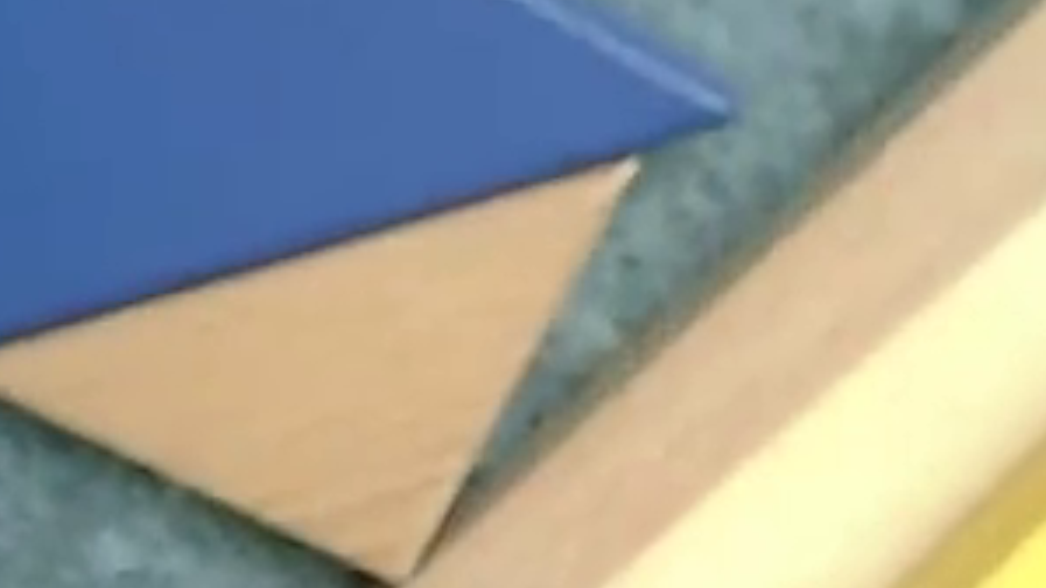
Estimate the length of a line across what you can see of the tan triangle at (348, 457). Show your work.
Actual size ≈ 2.3 cm
Edges: (290, 261), (385, 580)
Size in the image = √((385 − 290)² + (580 − 261)²) = 333 px
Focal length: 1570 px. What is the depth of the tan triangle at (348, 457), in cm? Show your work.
Distance = focal length × actual size ÷ size in the image = 1570 × 2.3 ÷ 333 = 10.8 cm
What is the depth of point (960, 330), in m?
0.110
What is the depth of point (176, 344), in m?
0.105
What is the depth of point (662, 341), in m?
0.106
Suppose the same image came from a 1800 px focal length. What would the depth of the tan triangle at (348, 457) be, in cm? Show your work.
Distance = focal length × actual size ÷ size in the image = 1800 × 2.3 ÷ 333 = 12.4 cm
